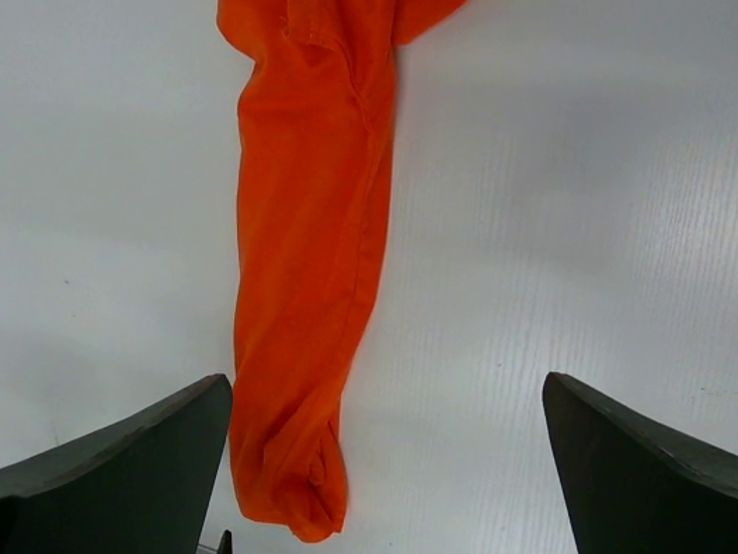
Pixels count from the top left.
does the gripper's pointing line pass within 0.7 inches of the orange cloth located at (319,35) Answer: Nope
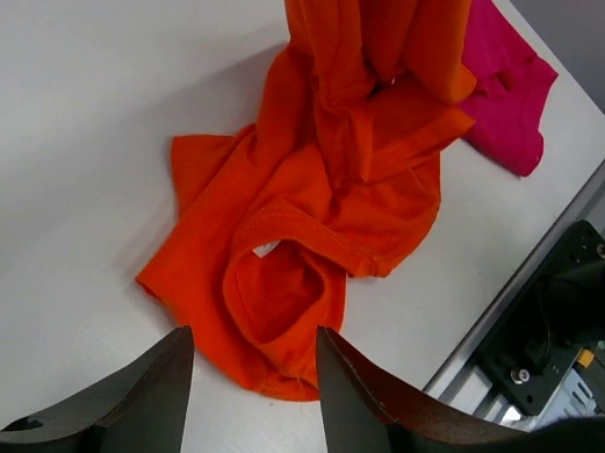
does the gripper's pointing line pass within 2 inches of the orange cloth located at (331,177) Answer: Nope
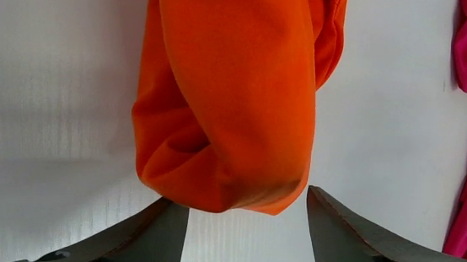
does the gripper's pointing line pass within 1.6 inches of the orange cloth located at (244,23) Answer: Nope
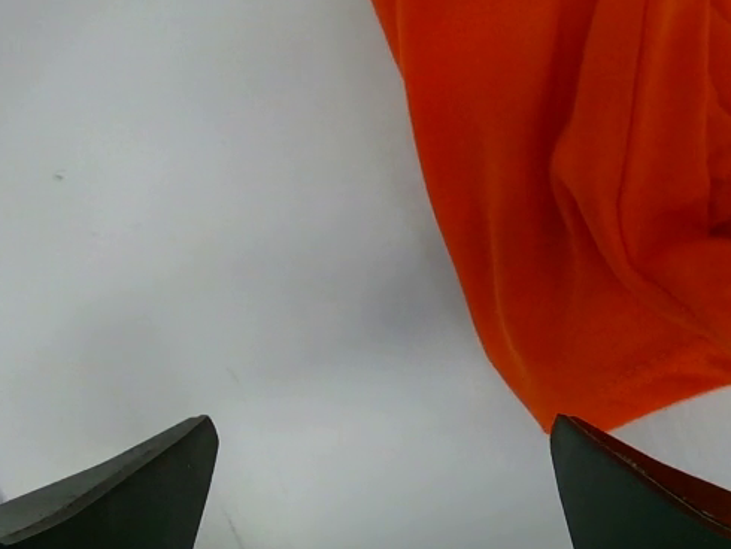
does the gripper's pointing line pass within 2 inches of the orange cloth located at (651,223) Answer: Nope
